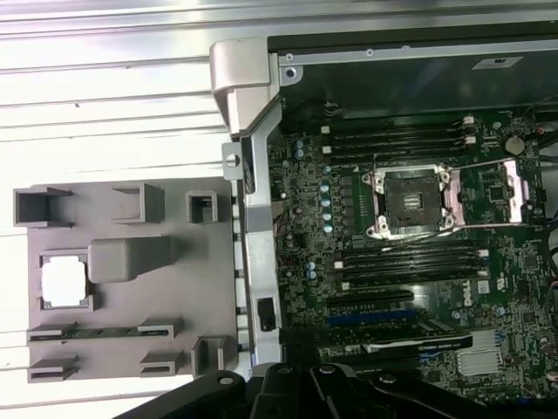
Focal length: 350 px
The vector from the bright square seen at (64, 282) to pixel (528, 242) has a length of forty-nine centimetres.
The depth of the bright square seen at (64, 282) is thirty-five centimetres.
As the crow flies, pixel (415, 196) to pixel (452, 248) is seven centimetres.
Relative to the camera, pixel (415, 196) sits at a depth of thirty-six centimetres.
